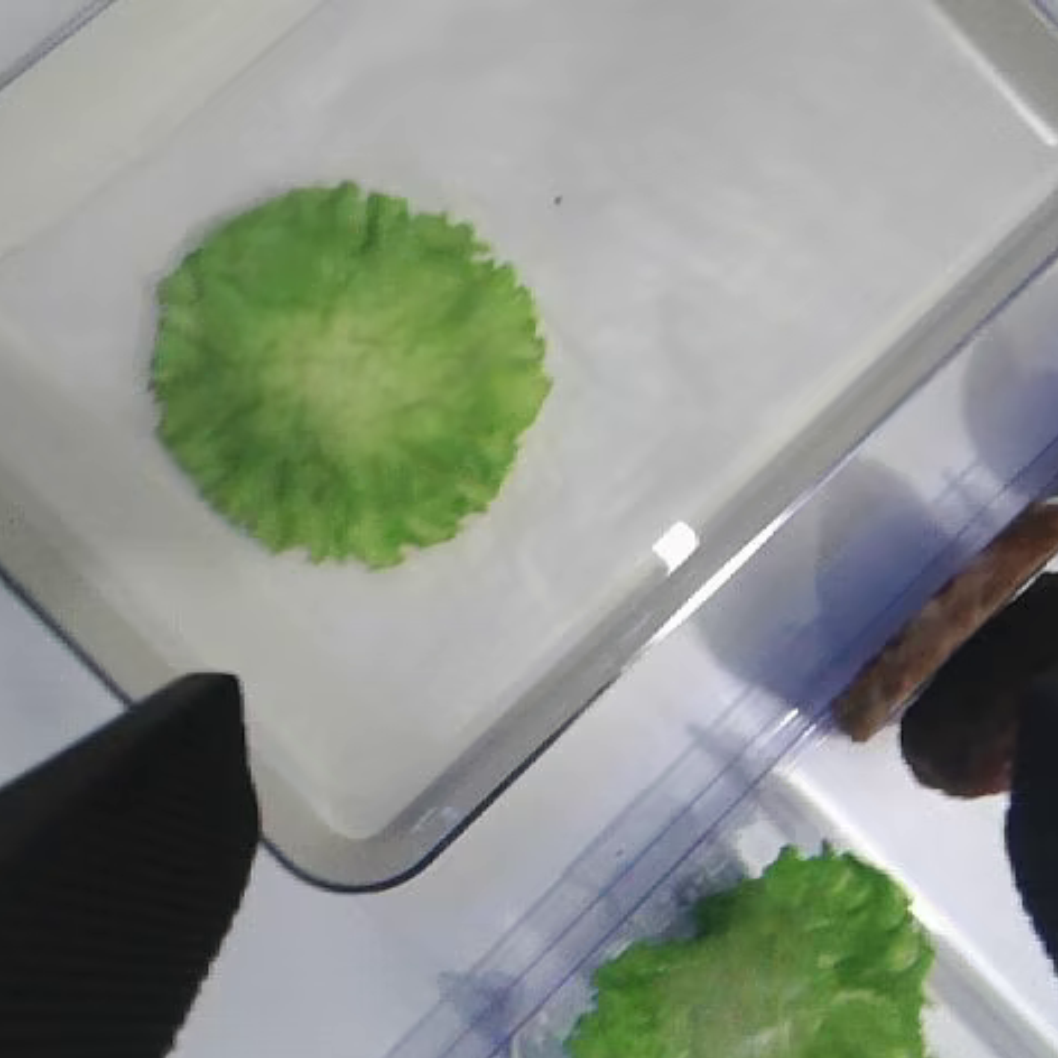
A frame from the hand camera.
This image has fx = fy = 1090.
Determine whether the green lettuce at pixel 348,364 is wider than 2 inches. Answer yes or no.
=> yes
